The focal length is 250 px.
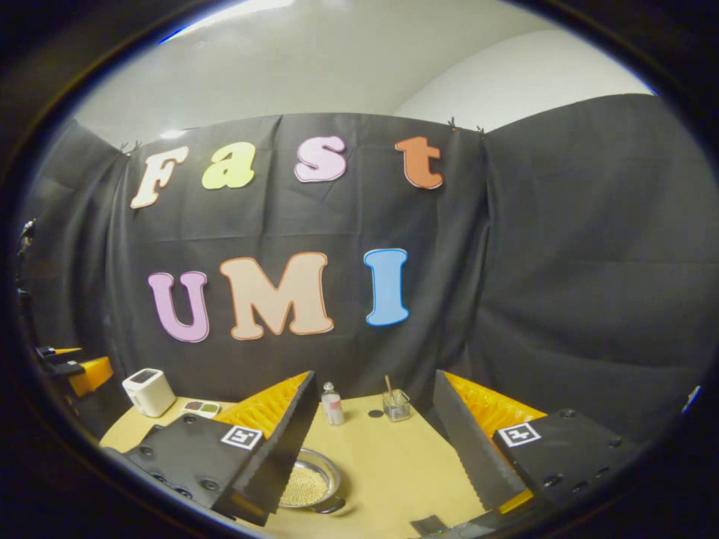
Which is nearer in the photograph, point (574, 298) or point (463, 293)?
point (574, 298)

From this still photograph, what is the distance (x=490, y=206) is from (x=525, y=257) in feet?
1.207

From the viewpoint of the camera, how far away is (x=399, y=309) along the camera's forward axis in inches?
36.09

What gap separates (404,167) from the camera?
0.950m

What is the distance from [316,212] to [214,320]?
59.5 centimetres

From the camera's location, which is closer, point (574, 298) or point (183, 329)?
point (574, 298)

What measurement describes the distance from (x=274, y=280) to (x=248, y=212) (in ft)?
0.984

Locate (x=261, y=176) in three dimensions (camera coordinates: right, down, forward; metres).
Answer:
(-0.385, -0.408, 0.810)

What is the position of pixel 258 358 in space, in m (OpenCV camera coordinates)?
(-0.383, 0.371, 0.788)

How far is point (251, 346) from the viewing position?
0.783 metres

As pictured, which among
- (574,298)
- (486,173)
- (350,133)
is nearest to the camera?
(574,298)

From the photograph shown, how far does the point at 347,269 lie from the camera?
2.879 ft

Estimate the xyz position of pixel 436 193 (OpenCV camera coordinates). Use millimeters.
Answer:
(343, -395, 1002)

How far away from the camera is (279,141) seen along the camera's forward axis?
82.9 cm

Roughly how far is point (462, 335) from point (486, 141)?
1.165m

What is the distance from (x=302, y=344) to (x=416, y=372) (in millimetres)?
502

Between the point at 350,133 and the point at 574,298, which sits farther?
the point at 350,133

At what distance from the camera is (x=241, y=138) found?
788 millimetres

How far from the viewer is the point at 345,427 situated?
639 mm

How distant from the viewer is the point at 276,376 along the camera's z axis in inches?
31.51

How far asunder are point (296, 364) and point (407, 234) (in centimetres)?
71.8

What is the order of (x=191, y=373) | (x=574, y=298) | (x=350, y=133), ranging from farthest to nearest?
(x=350, y=133)
(x=191, y=373)
(x=574, y=298)

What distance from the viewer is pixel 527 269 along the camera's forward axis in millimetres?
774
